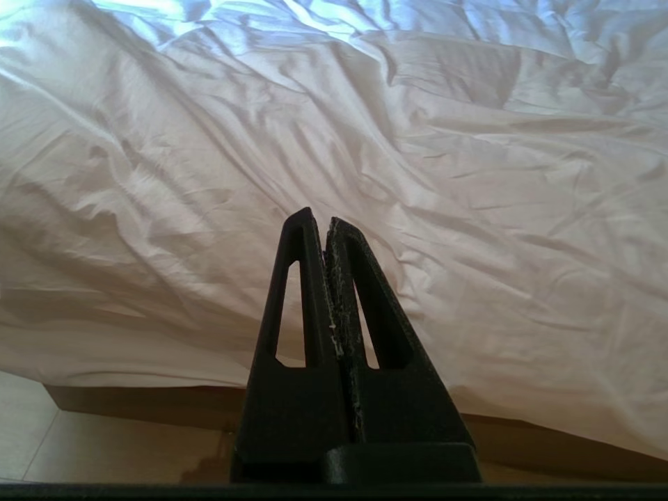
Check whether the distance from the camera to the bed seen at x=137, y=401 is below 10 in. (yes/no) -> No.
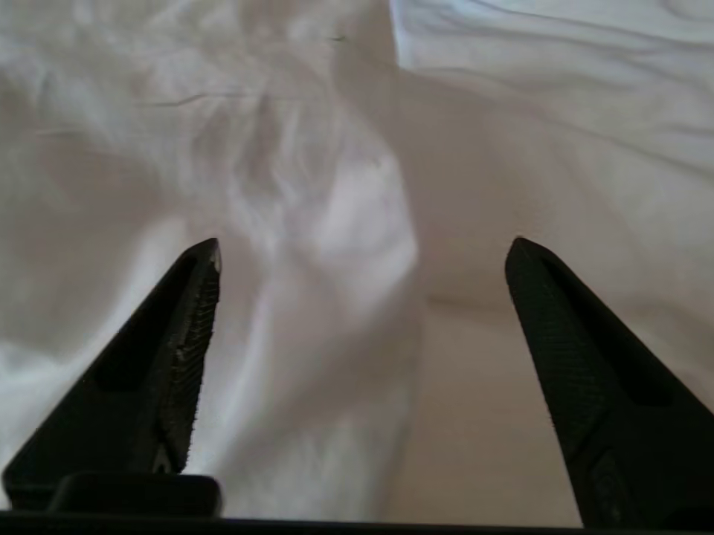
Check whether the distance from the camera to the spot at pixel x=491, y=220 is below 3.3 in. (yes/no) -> No.
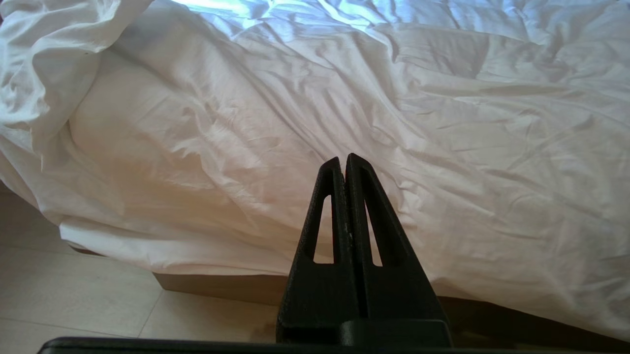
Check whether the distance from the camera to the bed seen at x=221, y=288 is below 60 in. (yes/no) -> Yes.
